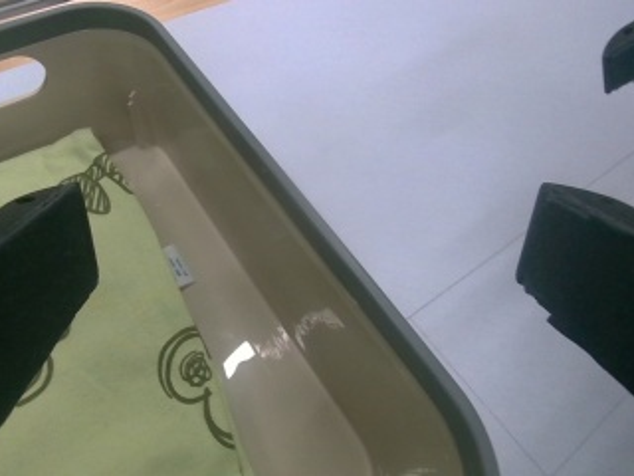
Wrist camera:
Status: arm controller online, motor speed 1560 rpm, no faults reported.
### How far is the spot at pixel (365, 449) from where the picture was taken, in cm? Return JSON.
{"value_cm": 19.4}

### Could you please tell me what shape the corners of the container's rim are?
The corners of the rim are rounded.

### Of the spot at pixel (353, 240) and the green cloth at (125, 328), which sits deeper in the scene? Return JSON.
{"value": "spot at pixel (353, 240)"}

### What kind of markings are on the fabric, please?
Dark line-drawn designs

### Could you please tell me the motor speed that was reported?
The reported motor speed is 1560 rpm.

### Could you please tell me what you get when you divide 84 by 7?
It is 12

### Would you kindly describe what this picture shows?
A beige plastic container with a darker rim sits on a pale surface with a green patterned cloth inside it, while dark gripper parts show at the edges of the view.

